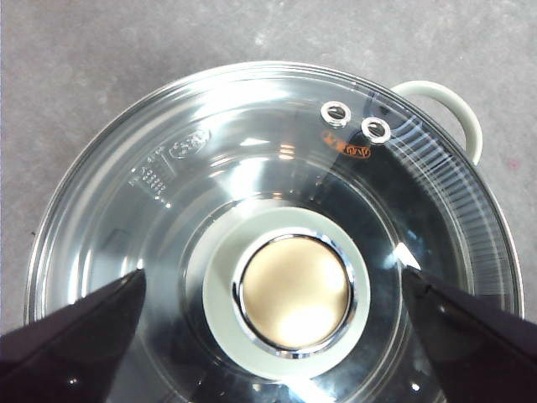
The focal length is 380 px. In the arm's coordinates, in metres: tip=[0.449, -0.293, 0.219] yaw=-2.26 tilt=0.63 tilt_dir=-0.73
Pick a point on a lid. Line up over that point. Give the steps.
Lid: at (232, 298)
Spot straight below the gripper: (273, 281)
Offset right in the image ≈ -0.016 m
Offset up in the image ≈ -0.006 m
Image right, in the arm's axes = (cos(yaw), sin(yaw)) = (cos(-2.26), sin(-2.26)) = (-0.636, -0.772)
Image up, in the arm's axes = (-sin(yaw), cos(yaw)) = (0.772, -0.636)
Move = offset right × image right + offset up × image up = -0.016 × (-0.636, -0.772) + (-0.006) × (0.772, -0.636) = (0.006, 0.016) m
Target = tip + move = (0.449, -0.293) + (0.006, 0.016) = (0.455, -0.277) m
Length of the move = √(0.006² + 0.016²) = 0.017 m
Lined up before the move (within 0.02 m)? 0.017 < 0.02, so yes
